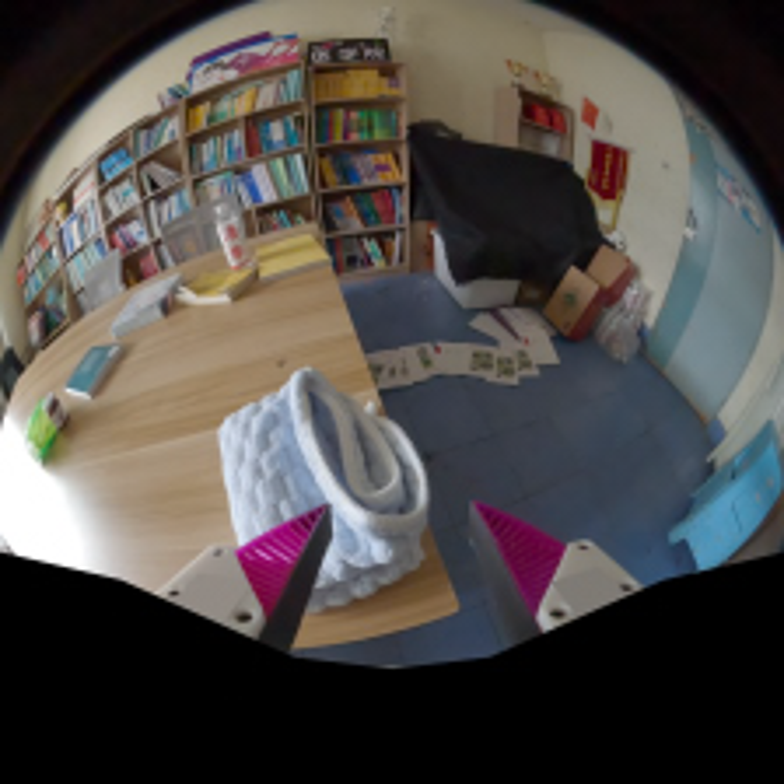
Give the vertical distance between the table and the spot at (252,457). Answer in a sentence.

Relative to the table, the height of the spot at (252,457) is 7.0 centimeters.

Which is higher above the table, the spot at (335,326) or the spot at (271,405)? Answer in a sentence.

Of the spot at (335,326) and the spot at (271,405), the spot at (271,405) is higher.

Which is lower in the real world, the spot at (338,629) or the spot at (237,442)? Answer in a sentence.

The one that's lower is the spot at (338,629).

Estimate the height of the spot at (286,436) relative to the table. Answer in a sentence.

The spot at (286,436) is 7.2 centimeters above the table.

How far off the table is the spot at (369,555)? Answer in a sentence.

Relative to the table, the height of the spot at (369,555) is 7.2 centimeters.

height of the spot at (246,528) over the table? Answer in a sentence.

Relative to the table, the height of the spot at (246,528) is 5.9 centimeters.

